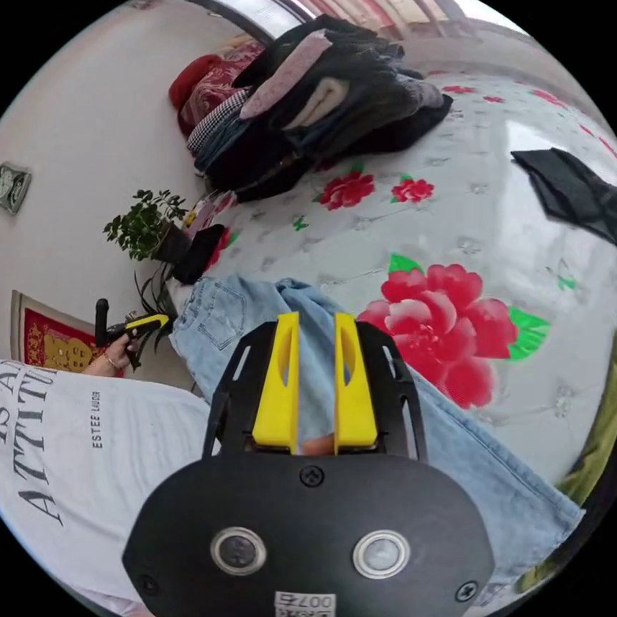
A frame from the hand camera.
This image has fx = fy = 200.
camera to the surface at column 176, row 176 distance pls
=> roughly 100.5 centimetres
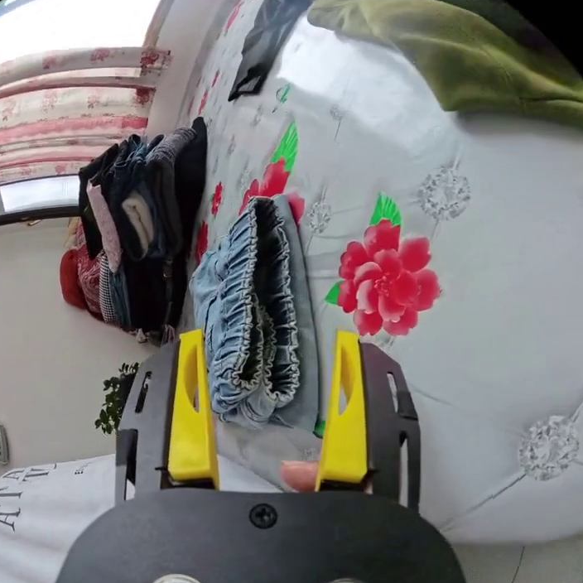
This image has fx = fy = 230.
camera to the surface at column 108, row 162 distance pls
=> roughly 49.7 centimetres
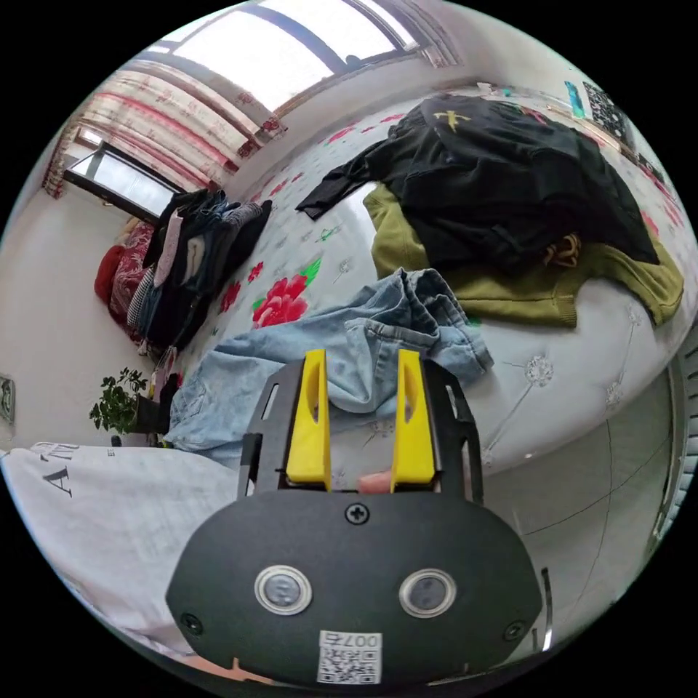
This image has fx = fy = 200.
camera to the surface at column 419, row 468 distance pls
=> roughly 6.1 centimetres
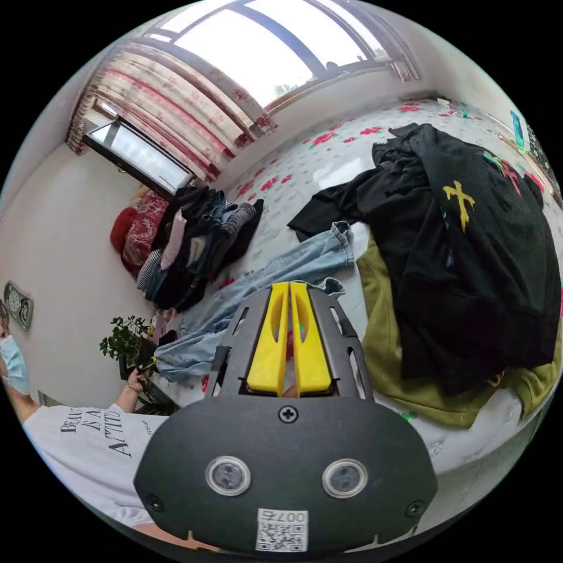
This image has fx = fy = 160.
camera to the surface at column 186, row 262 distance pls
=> roughly 69.1 centimetres
